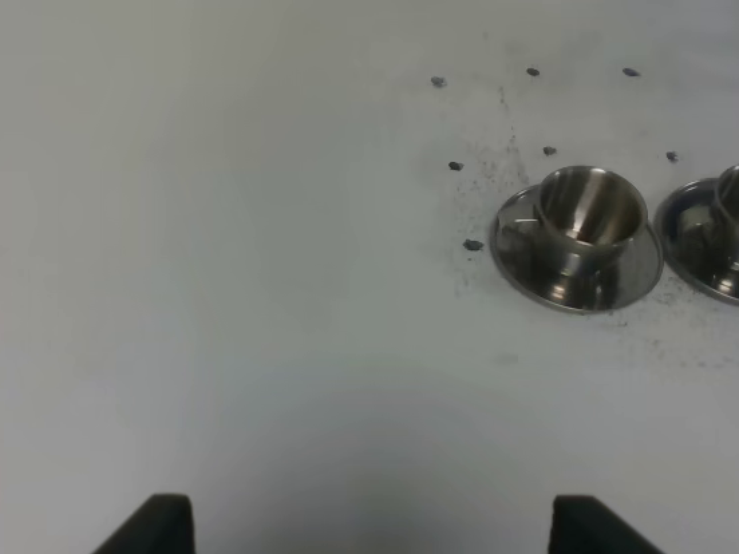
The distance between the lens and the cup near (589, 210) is 450 mm.
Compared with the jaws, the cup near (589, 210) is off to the right.
